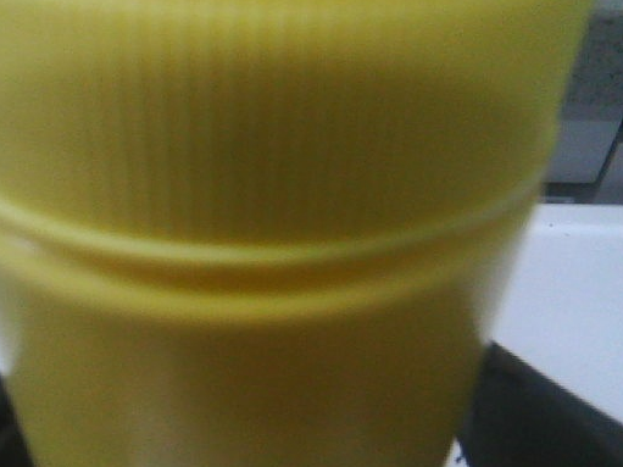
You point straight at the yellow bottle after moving 0.004 metres to the left and 0.042 metres up.
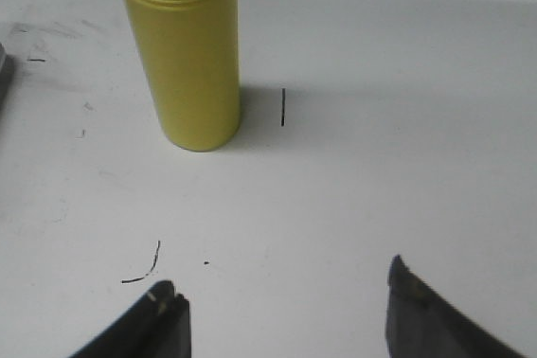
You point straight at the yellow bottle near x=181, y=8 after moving 0.052 metres to the left and 0.071 metres up.
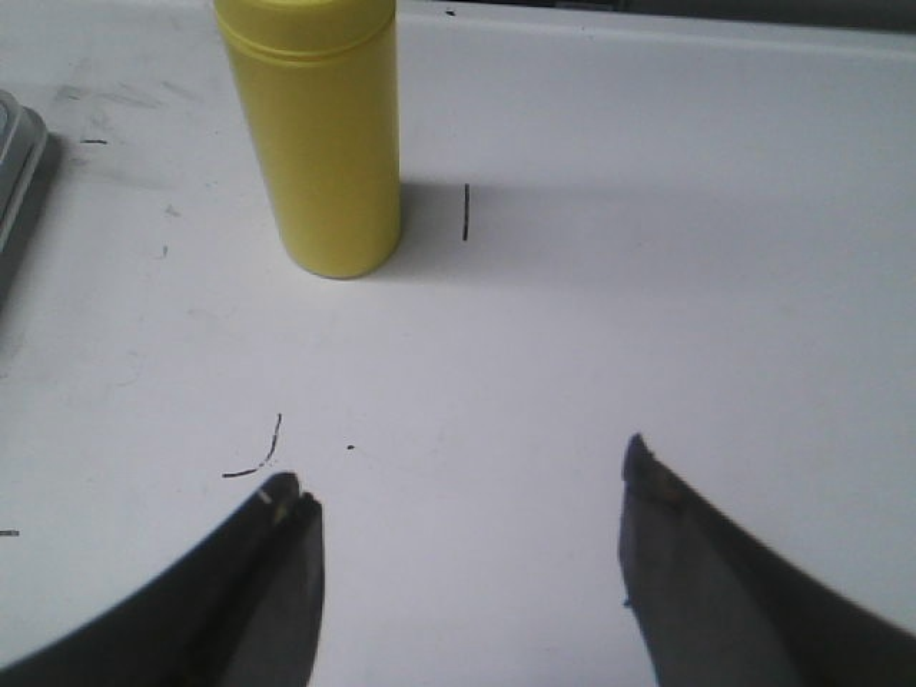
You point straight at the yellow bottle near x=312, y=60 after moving 0.051 metres to the left and 0.071 metres up.
